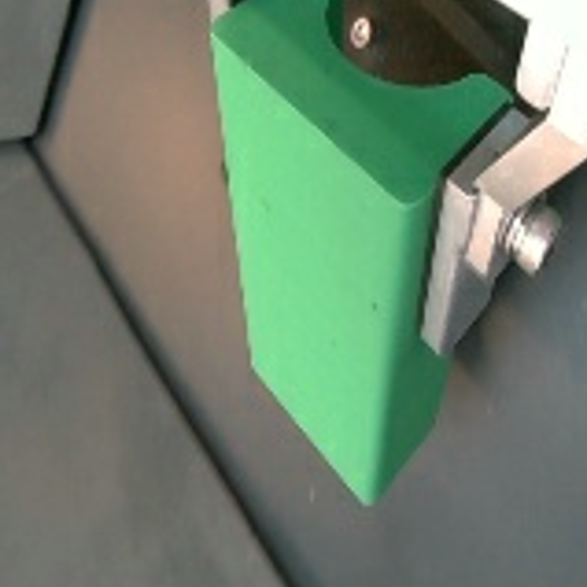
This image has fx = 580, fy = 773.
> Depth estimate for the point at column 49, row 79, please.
The depth is 40.2 centimeters.
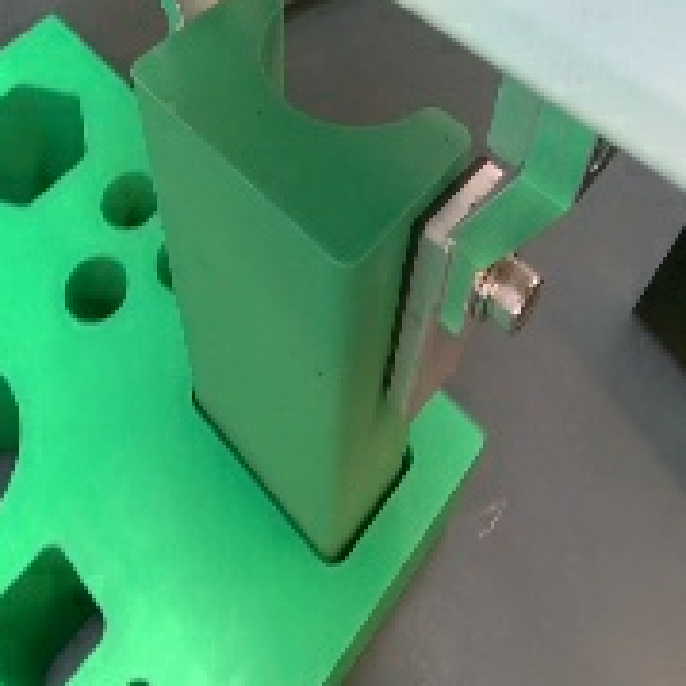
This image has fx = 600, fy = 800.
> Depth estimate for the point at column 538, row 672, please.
The depth is 20.5 centimeters.
